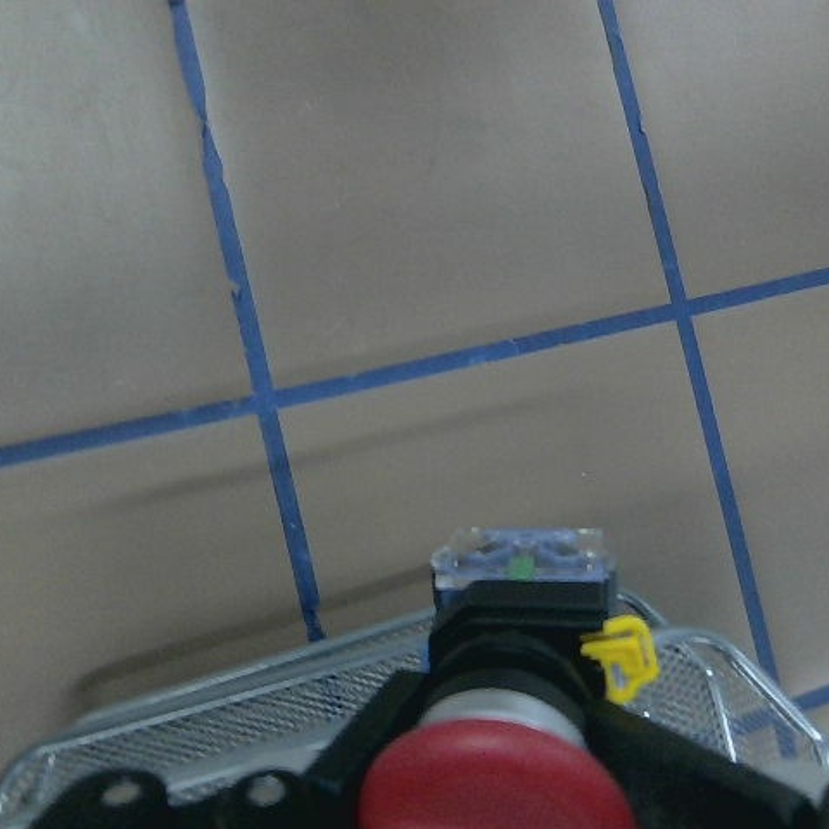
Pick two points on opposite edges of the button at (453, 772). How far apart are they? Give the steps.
Real size ≈ 3.4 cm
Opposite edges: (367, 772), (608, 772)
Size in the image = 608 - 367 = 241 px
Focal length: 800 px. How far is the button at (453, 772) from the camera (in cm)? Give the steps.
Depth = focal length × real size / size in the image = 800 × 3.4 / 241 = 11.3 cm
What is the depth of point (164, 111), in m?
0.387
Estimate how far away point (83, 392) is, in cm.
37.0
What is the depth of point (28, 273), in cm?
36.8
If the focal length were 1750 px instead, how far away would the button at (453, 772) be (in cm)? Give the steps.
Depth = focal length × real size / size in the image = 1750 × 3.4 / 241 = 24.7 cm
